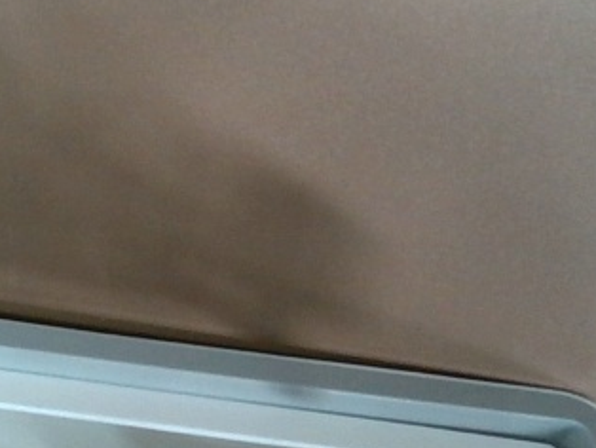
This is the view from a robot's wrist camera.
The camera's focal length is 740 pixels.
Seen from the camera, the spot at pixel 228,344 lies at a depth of 7.9 inches.
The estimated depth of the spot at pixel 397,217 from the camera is 7.0 inches.
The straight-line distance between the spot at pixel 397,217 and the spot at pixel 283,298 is 1.4 inches.
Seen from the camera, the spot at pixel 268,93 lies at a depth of 6.4 inches.
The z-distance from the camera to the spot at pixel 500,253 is 7.3 inches.
